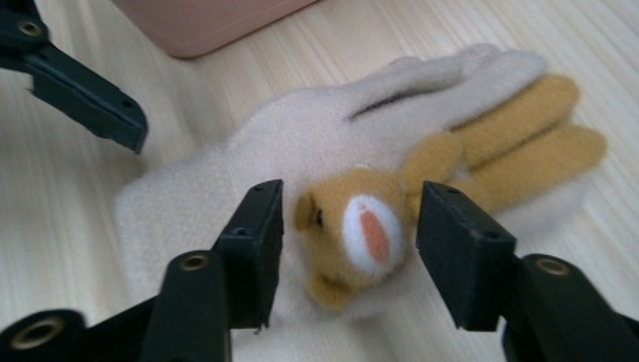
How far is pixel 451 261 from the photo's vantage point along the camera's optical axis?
0.255 ft

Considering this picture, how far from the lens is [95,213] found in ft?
0.55

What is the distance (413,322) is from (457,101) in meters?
0.10

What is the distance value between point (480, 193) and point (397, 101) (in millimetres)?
50

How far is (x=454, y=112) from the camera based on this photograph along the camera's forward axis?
0.14 metres

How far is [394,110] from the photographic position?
135 mm

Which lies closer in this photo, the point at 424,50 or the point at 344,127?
the point at 344,127

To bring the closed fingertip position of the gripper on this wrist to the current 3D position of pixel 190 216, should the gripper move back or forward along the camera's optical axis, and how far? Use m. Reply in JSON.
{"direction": "forward", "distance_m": 0.022}

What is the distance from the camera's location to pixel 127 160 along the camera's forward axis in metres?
0.18

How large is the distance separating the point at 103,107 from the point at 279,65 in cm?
9.6

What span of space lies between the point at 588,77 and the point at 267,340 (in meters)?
0.20

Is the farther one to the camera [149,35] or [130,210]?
[149,35]

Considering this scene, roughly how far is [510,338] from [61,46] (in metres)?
0.27

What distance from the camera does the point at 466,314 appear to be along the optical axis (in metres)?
0.07

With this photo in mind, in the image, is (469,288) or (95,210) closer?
(469,288)

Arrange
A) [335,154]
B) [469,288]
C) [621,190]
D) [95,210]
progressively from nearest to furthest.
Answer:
[469,288] → [335,154] → [621,190] → [95,210]

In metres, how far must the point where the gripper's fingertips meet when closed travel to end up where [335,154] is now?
0.02

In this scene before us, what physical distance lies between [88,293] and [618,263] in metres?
0.24

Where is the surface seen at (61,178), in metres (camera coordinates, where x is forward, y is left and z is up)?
(0.177, 0.141, 0.001)

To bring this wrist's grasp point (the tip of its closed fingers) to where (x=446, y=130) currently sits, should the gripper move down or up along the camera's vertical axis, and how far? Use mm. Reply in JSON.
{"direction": "up", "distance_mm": 27}

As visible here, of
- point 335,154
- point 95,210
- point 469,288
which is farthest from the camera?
point 95,210

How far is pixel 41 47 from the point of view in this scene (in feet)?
0.36

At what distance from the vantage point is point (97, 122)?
0.408ft

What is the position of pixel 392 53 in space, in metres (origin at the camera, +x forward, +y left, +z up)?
(0.180, -0.040, 0.070)

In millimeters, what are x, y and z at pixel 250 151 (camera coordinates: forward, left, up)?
(131, 27, 12)

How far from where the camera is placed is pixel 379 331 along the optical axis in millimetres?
140

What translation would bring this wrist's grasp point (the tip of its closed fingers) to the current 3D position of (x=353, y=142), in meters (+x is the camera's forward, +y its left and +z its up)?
(0.013, -0.004, 0.021)
